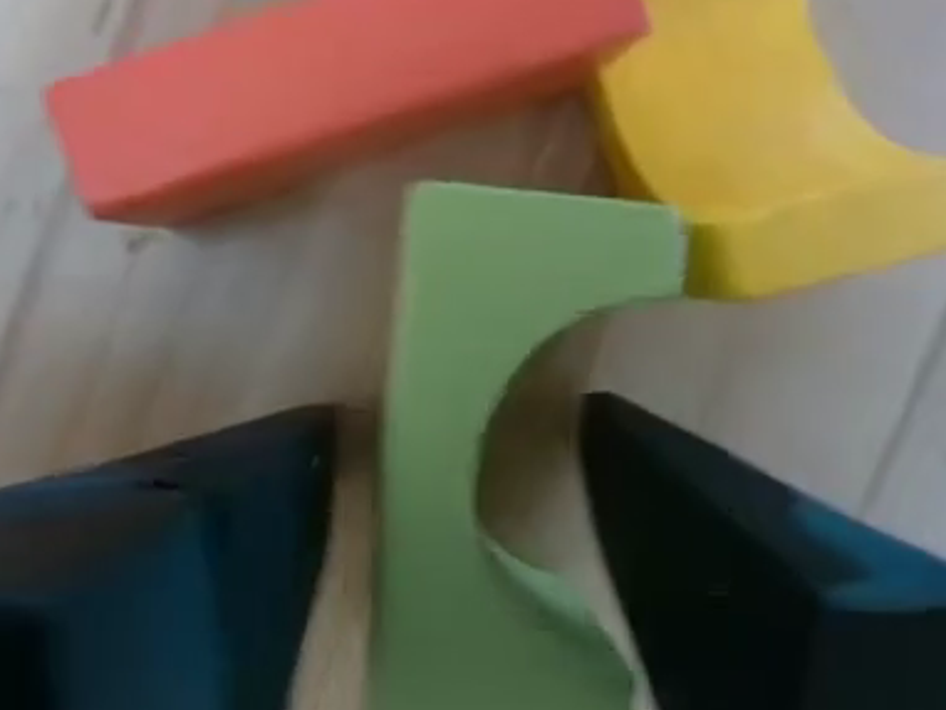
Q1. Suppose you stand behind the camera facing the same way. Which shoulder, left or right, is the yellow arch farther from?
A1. left

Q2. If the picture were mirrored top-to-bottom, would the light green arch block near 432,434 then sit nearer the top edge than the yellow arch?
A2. yes

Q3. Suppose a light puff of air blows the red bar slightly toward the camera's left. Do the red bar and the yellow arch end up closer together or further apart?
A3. further apart

